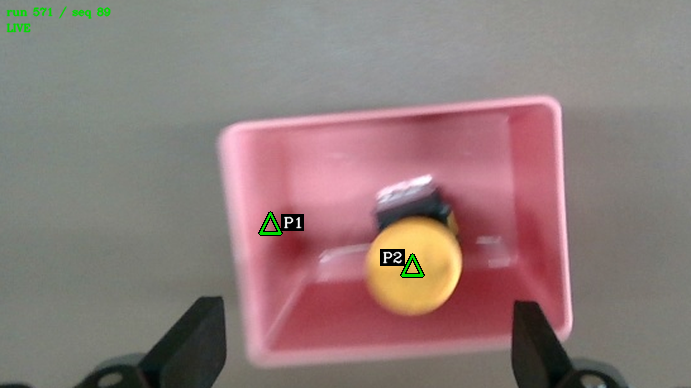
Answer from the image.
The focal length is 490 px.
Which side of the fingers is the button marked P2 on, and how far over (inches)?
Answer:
0.6 in to the right.
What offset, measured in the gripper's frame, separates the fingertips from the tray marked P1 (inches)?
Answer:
2.2 in to the left; 0.2 in up; 3.3 in forward.
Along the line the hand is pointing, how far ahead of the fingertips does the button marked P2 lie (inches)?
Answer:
Approximately 1.5 in.
